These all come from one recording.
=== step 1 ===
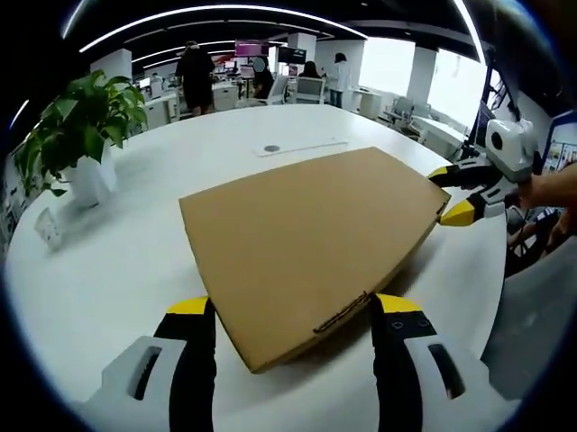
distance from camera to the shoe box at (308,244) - 13cm
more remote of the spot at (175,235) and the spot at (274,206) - the spot at (175,235)
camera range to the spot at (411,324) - 7cm
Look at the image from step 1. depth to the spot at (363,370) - 13cm
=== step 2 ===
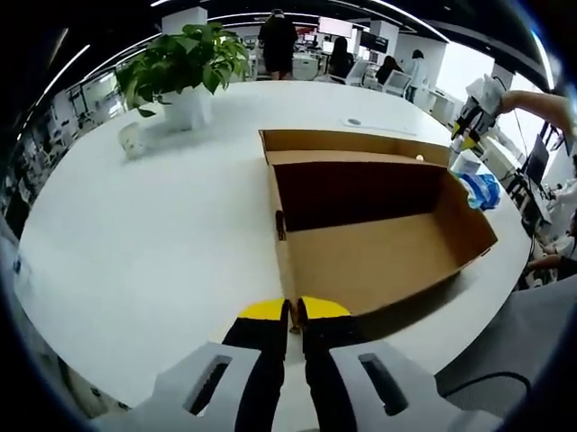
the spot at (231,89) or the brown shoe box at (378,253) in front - the brown shoe box at (378,253)
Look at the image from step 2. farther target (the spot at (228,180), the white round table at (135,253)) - the spot at (228,180)
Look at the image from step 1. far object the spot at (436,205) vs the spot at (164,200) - the spot at (164,200)
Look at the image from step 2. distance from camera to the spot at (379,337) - 17cm
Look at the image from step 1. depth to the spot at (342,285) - 10cm
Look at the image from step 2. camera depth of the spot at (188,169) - 32cm
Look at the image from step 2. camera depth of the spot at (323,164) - 20cm
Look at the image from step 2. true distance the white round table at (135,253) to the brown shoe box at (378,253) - 35cm
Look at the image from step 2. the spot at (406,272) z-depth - 22cm
